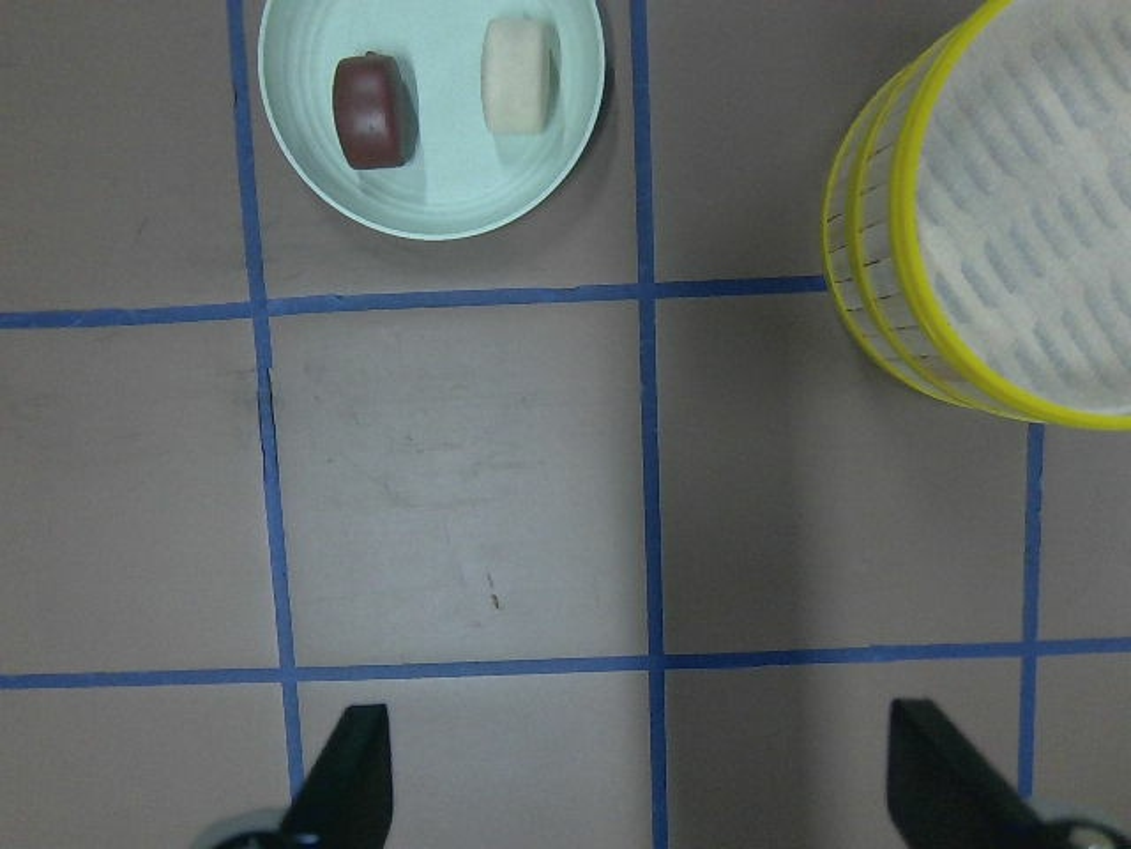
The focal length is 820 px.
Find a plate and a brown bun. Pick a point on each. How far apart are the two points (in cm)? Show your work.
Plate: at (432, 206), depth ≈ 49.6 cm
Brown bun: at (371, 108), depth ≈ 45.8 cm
Difference across the image ≈ 5.2 cm
Depth difference = 49.6 - 45.8 = 3.8 cm
Distance = √(difference across the image² + depth difference²) = √(5.2² + 3.8²) = 6.4 cm
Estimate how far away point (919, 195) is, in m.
0.404
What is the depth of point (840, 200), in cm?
44.6
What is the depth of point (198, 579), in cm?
52.8
